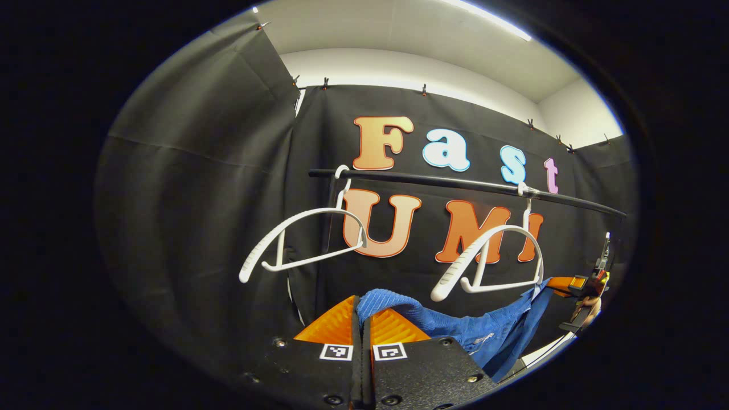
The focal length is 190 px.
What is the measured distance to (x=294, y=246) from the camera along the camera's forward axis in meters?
0.808

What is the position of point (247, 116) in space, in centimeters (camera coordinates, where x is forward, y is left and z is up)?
(48.8, 43.0, 37.6)

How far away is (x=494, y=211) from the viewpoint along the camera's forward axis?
70.7 centimetres

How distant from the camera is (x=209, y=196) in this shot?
0.374 metres

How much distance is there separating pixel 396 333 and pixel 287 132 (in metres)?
0.985

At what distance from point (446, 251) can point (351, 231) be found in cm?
44.7

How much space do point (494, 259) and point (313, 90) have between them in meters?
1.482

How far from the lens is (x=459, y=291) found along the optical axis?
0.685 meters

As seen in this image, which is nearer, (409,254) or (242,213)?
(242,213)

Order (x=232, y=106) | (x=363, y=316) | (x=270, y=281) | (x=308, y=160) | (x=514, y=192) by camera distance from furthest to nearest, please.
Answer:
(x=308, y=160), (x=270, y=281), (x=232, y=106), (x=514, y=192), (x=363, y=316)

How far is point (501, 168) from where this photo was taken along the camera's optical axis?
0.720 m

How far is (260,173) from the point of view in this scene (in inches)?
24.71

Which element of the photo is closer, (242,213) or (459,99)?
(242,213)

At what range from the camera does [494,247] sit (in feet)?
2.209

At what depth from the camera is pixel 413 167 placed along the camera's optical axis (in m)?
0.808

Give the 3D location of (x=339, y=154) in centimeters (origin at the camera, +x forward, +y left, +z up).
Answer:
(86.0, 12.1, 29.1)

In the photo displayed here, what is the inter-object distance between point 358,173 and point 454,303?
825 millimetres

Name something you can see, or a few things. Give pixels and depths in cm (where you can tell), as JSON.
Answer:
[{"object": "blue garment", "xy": [472, 324]}, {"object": "black rail", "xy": [455, 183], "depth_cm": 26.3}]
